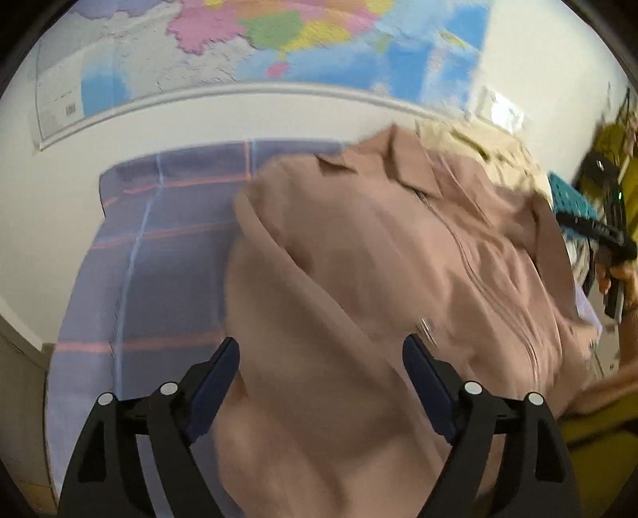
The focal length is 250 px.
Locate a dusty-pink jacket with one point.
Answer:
(379, 247)

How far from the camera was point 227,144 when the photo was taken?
0.34 metres

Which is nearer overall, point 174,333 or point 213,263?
point 174,333

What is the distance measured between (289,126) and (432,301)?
1.130 feet

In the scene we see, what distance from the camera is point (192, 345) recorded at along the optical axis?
15.5 cm

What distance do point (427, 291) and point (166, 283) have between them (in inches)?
9.28

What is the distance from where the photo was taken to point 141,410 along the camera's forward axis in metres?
0.06

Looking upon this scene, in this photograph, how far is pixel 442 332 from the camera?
191 millimetres

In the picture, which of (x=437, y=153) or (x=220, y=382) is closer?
(x=220, y=382)

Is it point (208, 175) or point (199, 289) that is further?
point (208, 175)

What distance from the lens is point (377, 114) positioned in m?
0.37

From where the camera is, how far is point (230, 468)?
0.332 ft

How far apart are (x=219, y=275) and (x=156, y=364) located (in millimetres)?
94

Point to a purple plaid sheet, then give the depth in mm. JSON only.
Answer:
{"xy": [167, 255], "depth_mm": 205}

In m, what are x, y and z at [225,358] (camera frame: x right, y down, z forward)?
(-0.037, 0.034, 0.089)

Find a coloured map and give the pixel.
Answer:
[278,36]

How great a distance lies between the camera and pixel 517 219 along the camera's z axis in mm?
334

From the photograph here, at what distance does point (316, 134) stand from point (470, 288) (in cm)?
34.2

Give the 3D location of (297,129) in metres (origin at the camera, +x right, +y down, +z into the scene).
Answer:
(-0.036, -0.241, 0.364)

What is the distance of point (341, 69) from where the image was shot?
0.973 feet
